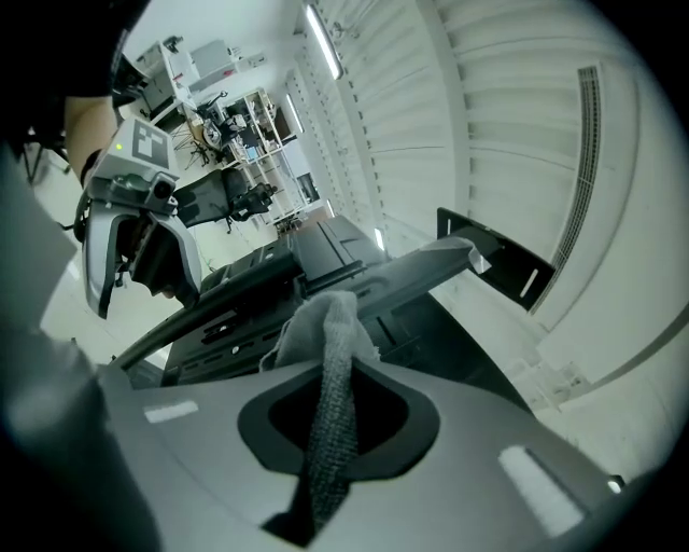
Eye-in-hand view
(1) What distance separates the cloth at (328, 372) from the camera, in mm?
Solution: About 89 mm.
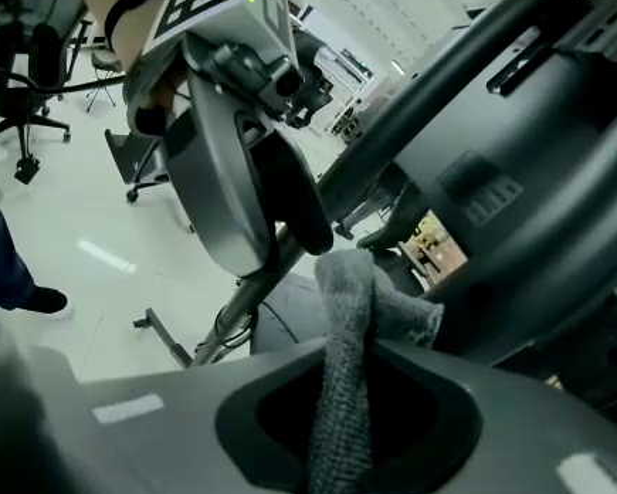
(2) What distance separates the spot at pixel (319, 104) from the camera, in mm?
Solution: About 2778 mm.
